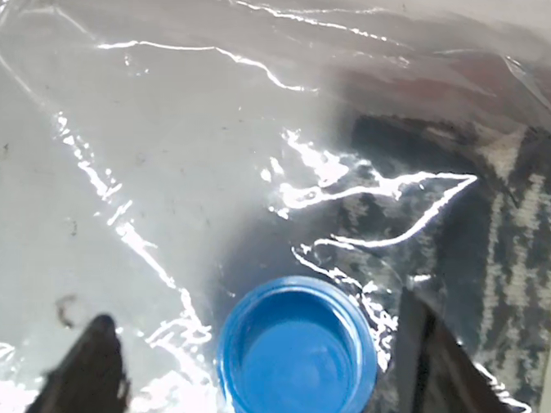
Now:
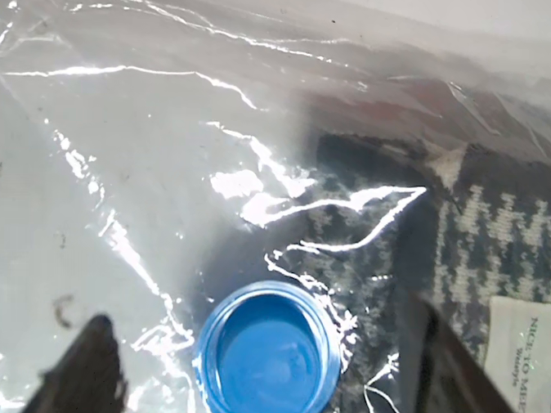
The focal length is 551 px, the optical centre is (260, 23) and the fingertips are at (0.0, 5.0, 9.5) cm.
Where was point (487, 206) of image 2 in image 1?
[550, 198]
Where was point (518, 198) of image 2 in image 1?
out of view
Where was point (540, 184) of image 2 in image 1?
out of view
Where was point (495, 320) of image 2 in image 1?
out of view
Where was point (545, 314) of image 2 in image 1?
out of view
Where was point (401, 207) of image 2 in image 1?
[447, 198]
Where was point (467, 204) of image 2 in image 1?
[525, 196]
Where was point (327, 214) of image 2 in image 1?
[362, 204]
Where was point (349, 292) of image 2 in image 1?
[387, 291]
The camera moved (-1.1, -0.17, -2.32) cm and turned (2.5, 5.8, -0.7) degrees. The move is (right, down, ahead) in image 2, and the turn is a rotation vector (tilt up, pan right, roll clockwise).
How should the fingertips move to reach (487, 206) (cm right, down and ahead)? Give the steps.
In image 1: (550, 198)
Lens distortion: small, but non-square pixels can throw off triangulation
Depth: about 23.0 cm
Right of the camera: about 9.5 cm
Down from the camera: about 7.1 cm
From the fingertips = (right, down, depth) - fingertips = (9.5, 7.1, 23.0) - (0.0, 5.0, 9.5) = (9.5, 2.1, 13.5) cm
Between the fingers? no
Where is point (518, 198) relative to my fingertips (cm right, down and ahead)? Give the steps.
In image 1: out of view, so can't triangulate
Depth: about 23.7 cm
Right of the camera: about 11.1 cm
Down from the camera: about 7.0 cm
From the fingertips = (right, down, depth) - fingertips = (11.1, 7.0, 23.7) - (0.0, 5.0, 9.5) = (11.1, 2.0, 14.2) cm
Between the fingers? no
